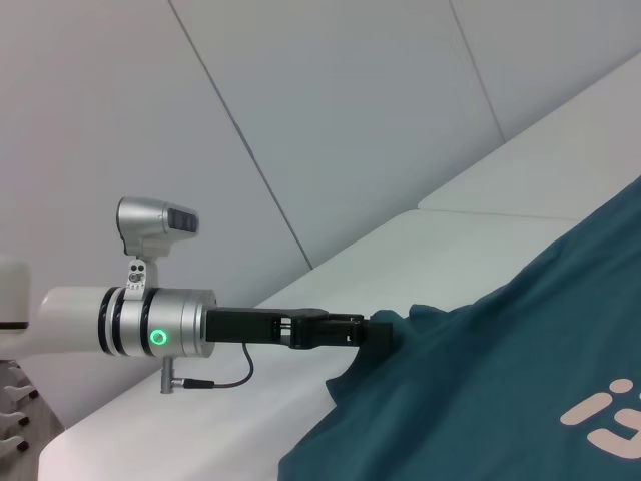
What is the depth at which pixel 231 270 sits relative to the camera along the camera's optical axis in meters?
0.876

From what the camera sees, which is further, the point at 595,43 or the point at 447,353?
the point at 595,43

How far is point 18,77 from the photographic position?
73.0 cm

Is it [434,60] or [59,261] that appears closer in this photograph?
[59,261]

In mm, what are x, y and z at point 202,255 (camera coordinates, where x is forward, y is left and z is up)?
(856, 174, -16)

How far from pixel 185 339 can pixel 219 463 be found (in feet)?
0.439

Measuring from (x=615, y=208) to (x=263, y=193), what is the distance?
472mm

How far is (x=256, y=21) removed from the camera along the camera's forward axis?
83.1 cm

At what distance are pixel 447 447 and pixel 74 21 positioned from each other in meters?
0.655

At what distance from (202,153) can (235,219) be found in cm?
10.3

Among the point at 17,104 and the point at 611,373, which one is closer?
the point at 611,373

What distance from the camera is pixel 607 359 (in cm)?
40.6

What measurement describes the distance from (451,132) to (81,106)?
54.7 centimetres

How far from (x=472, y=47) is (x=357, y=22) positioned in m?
0.200

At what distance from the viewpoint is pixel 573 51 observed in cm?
102.7

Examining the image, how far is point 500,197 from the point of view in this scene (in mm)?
776

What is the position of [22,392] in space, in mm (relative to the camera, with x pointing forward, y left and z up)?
(3274, 1623, -793)

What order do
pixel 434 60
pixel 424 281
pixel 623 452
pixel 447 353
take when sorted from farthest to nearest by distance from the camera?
pixel 434 60 → pixel 424 281 → pixel 447 353 → pixel 623 452

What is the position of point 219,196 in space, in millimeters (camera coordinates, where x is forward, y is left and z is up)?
(852, 150, 66)

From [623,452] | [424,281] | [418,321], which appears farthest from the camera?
[424,281]

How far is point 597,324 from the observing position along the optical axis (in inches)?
17.46

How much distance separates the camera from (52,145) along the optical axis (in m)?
0.756

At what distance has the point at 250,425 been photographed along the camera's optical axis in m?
0.566
